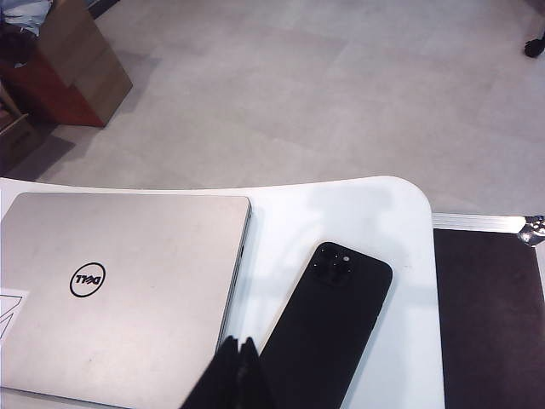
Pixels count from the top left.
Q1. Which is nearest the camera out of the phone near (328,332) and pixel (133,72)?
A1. phone near (328,332)

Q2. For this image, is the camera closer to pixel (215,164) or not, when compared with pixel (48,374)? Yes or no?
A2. no

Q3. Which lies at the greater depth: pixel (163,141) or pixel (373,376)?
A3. pixel (163,141)

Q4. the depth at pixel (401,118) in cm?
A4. 142.8

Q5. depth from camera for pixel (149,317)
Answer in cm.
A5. 38.3

